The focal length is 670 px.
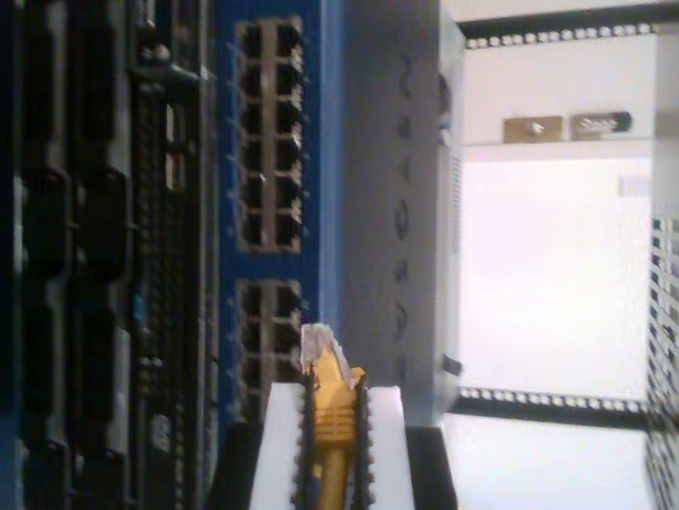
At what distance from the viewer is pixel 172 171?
25.9cm

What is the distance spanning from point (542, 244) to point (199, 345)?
4.870ft

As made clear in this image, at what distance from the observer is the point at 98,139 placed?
0.876 ft

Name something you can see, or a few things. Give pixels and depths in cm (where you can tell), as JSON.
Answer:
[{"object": "blue switch", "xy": [331, 157], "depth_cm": 25.9}, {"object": "yellow-orange cable", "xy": [331, 441]}]

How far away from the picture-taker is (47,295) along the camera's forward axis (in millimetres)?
274

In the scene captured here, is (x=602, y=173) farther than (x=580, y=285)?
Yes

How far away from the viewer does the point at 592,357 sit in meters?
1.395

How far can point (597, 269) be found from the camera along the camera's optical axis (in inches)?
61.79

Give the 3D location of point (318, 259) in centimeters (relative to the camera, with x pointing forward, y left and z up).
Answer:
(25.2, 0.8, -0.2)

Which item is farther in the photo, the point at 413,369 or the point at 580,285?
the point at 580,285

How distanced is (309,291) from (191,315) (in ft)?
0.153

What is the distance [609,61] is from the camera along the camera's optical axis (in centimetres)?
253.9

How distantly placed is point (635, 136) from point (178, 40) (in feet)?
8.296

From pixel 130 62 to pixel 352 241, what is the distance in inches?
4.41

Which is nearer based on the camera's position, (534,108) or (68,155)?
(68,155)

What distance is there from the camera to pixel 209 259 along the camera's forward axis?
26.1 cm

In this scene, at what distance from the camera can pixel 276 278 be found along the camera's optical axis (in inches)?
10.12

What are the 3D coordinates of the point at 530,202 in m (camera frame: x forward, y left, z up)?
(1.773, -0.499, 0.138)
